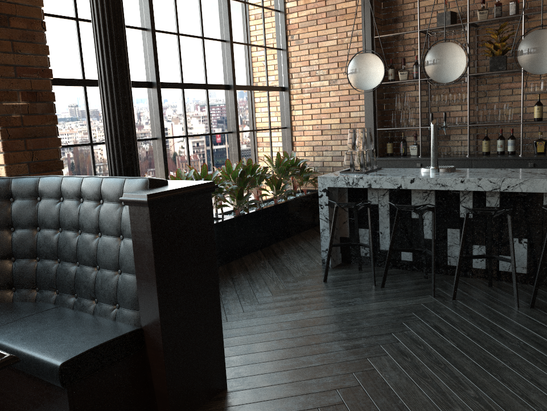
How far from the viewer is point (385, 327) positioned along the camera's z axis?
137 inches

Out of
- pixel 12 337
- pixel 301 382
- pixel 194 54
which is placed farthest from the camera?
pixel 194 54

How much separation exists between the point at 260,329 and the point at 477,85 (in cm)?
425

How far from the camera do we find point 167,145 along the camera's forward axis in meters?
5.30

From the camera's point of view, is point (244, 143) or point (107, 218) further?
point (244, 143)

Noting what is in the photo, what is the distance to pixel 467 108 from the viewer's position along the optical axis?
20.1 ft

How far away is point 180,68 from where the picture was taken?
17.7 feet

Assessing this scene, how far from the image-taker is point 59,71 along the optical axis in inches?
167

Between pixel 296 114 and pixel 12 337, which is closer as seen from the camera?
pixel 12 337

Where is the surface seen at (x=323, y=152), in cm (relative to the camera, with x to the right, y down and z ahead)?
(69, -73, 691)

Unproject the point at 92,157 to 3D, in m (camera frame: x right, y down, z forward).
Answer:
(-1.63, -0.44, 4.54)

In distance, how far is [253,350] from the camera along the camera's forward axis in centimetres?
325

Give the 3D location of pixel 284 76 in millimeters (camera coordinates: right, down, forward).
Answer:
(159, -1794, 7019)

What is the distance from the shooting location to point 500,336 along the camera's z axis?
10.6 feet

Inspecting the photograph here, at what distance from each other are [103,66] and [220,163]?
9.64ft

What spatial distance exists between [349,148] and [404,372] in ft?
8.32

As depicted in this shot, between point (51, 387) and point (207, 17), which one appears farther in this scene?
point (207, 17)

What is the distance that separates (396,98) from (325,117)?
976 millimetres

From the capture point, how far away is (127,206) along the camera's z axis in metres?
2.54

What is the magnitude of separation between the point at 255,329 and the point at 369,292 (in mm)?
1114

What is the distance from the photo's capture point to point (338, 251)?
5.00 m

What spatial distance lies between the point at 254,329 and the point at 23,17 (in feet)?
9.44

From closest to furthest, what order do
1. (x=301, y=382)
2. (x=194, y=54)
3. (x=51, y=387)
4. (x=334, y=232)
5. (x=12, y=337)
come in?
(x=51, y=387)
(x=12, y=337)
(x=301, y=382)
(x=334, y=232)
(x=194, y=54)
